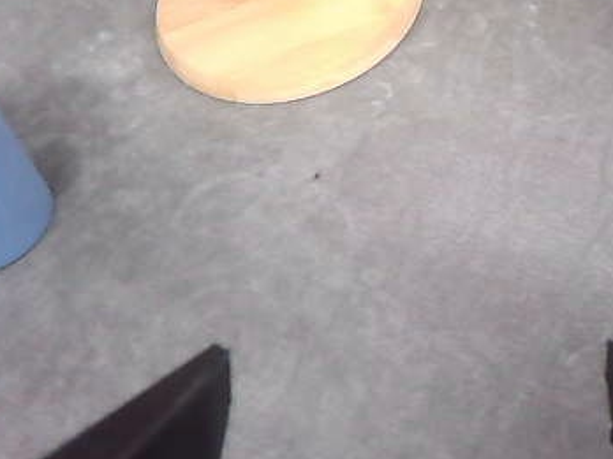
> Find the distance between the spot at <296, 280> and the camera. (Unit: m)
0.351 meters
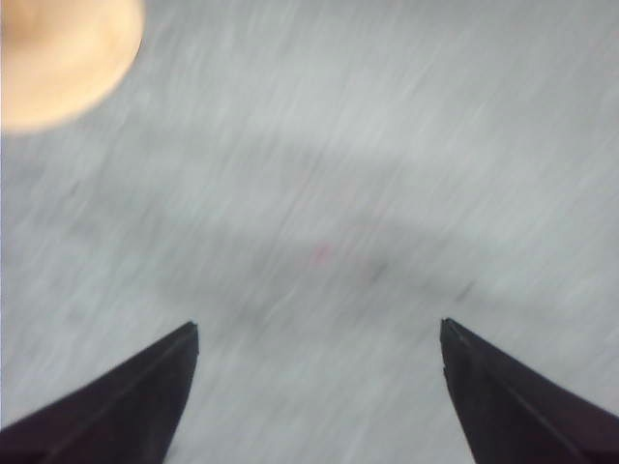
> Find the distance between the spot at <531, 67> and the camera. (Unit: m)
0.315 meters
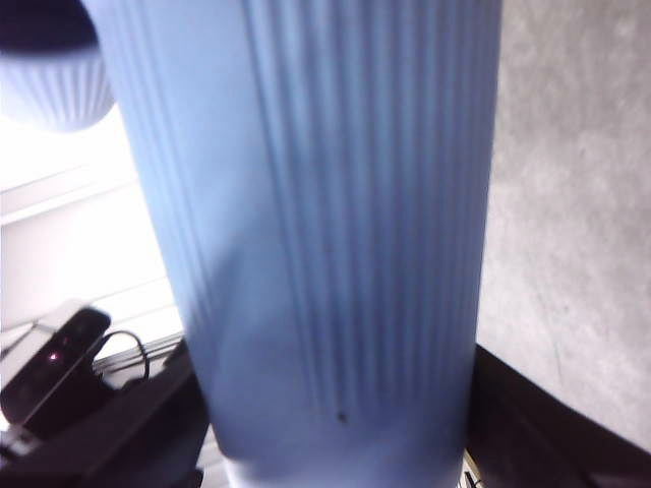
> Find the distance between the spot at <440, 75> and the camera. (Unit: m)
0.063 meters
